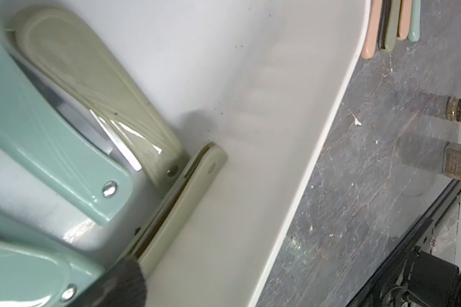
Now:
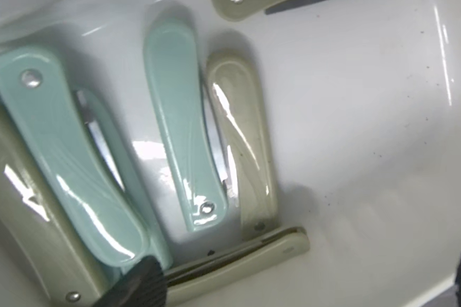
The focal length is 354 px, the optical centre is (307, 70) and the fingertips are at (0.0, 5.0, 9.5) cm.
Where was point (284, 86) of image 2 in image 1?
[115, 23]
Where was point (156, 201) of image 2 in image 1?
[42, 225]
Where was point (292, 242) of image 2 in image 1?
[211, 158]
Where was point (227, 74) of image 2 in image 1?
[47, 34]
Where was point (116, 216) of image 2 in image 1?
[10, 265]
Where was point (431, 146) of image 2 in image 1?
[276, 16]
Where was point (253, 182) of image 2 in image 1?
[143, 133]
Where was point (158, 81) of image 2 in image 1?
out of view
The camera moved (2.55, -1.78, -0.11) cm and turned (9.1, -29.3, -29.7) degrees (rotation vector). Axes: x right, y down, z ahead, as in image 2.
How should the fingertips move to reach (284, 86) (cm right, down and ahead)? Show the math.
Same point in image 1: (115, 23)
Lens distortion: small
Corrected for the turn = (115, 23) rotated by (-9.1, 29.3, 29.7) degrees = (335, 46)
Disparity in x = 335 - 284 = 51 px
Pixels from centre = 335 - 307 = 28 px
Depth = (focal length * move right - pixels from centre * move ahead) / disparity = (354 * 2.55 - 28 * (-0.11)) / 51 = (902.7 - (-3.08)) / 51 = 905.78 / 51 = 17.8 cm
Right of the camera = (x - centre x) * depth / focal length = (284 - 307) * 17.8 / 354 = -1.2 cm
Down from the camera = (y - centre y) * depth / focal length = (86 - 70) * 17.8 / 354 = 0.8 cm
From the fingertips = (right, down, depth) - fingertips = (-1.2, 0.8, 17.8) - (0.0, 5.0, 9.5) = (-1.2, -4.2, 8.3) cm
Between the fingers? no
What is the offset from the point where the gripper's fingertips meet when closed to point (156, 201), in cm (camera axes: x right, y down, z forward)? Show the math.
Same point in image 1: (42, 225)
Lens distortion: small
Corrected for the turn = (42, 225) rotated by (-9.1, 29.3, 29.7) degrees = (205, 163)
Disparity in x = 205 - 156 = 49 px
Pixels from centre = 205 - 307 = -102 px
Depth = (focal length * move right - pixels from centre * move ahead) / disparity = (354 * 2.55 - (-102) * (-0.11)) / 49 = (902.7 - 11.22) / 49 = 891.48 / 49 = 18.2 cm
Right of the camera ≈ -7.8 cm
Down from the camera ≈ 6.3 cm
From the fingertips = (right, down, depth) - fingertips = (-7.8, 6.3, 18.2) - (0.0, 5.0, 9.5) = (-7.8, 1.3, 8.7) cm
Between the fingers? no
